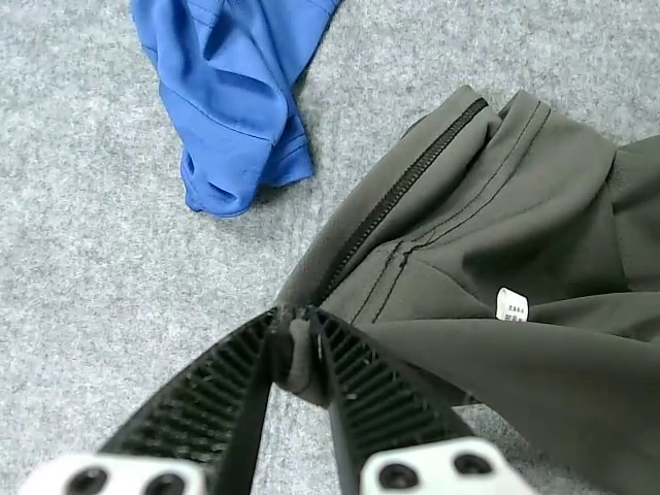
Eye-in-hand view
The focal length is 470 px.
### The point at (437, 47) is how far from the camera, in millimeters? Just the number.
264

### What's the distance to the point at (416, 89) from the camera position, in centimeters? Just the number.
26.5

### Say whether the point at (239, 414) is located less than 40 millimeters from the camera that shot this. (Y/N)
N

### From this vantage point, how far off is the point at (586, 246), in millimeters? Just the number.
208

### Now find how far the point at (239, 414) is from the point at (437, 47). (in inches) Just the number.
9.4

